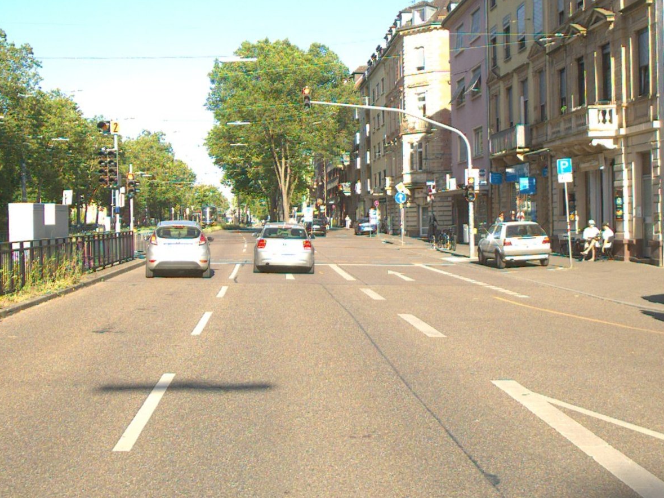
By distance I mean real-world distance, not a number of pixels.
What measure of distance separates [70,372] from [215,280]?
43.5 feet

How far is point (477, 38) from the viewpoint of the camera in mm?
49020

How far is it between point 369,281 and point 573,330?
1016cm

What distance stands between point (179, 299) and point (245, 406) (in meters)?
9.86

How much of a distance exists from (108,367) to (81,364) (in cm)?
31

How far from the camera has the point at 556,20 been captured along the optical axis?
36449mm

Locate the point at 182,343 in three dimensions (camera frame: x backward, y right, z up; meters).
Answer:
(-11.14, -1.84, -1.11)

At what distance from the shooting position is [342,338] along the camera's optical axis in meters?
11.9

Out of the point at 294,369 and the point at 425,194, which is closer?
the point at 294,369

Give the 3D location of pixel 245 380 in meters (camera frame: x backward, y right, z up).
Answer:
(-8.89, -0.84, -1.22)

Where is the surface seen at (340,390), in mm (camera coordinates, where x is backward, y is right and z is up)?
(-8368, 75, -1229)

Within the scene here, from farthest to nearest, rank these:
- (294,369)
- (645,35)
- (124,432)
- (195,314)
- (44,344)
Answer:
(645,35)
(195,314)
(44,344)
(294,369)
(124,432)

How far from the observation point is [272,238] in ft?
85.4

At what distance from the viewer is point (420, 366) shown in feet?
32.4

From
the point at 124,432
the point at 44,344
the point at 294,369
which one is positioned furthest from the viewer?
the point at 44,344

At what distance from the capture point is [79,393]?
811 cm

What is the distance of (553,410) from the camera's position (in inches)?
301

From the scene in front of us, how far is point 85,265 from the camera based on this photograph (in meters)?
22.4

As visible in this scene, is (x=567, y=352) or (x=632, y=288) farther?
(x=632, y=288)

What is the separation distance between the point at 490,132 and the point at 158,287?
1177 inches

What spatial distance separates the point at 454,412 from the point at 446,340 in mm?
4337

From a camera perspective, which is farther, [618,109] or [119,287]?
[618,109]

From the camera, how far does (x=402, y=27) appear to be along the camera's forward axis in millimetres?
71493
